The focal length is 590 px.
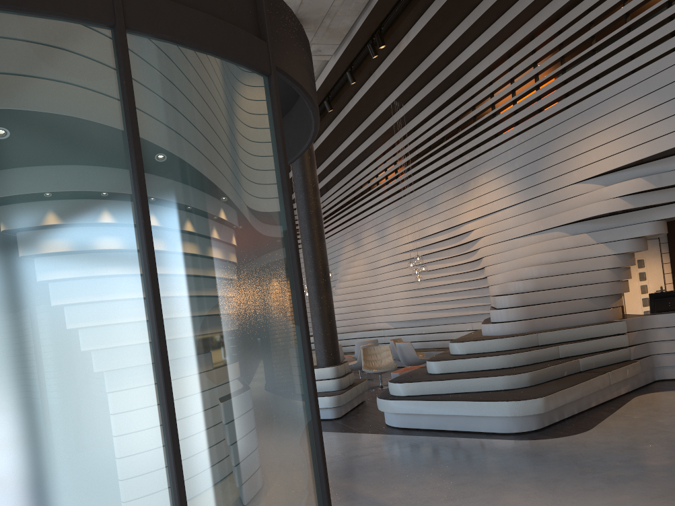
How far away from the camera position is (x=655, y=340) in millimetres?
8111

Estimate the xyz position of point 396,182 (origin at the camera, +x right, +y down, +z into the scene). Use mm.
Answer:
(1381, -1637, 14128)

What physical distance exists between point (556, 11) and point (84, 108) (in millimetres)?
8390

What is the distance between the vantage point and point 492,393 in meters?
6.57

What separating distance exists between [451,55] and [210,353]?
384 inches

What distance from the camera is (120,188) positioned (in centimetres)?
169

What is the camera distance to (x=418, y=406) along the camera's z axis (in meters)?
6.75

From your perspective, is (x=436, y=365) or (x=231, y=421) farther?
(x=436, y=365)

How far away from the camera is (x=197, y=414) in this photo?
172 cm

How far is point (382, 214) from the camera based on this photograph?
15062 millimetres

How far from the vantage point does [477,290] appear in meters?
12.4

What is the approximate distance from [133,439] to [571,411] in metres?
6.02

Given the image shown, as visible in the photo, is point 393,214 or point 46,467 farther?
point 393,214

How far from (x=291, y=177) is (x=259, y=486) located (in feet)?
55.6

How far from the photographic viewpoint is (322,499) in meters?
2.09

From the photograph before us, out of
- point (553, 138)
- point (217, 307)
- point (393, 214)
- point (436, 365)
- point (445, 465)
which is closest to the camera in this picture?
point (217, 307)

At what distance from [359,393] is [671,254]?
6103 millimetres

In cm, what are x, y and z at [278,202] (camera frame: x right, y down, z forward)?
(-21, -18, 217)

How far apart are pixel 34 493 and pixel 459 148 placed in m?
10.7

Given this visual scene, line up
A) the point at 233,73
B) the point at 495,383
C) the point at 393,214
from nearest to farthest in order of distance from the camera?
1. the point at 233,73
2. the point at 495,383
3. the point at 393,214

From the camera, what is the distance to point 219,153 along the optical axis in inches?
76.9

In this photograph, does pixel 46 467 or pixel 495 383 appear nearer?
pixel 46 467

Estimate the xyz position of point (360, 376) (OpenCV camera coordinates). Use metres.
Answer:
(0.48, 2.59, 12.26)
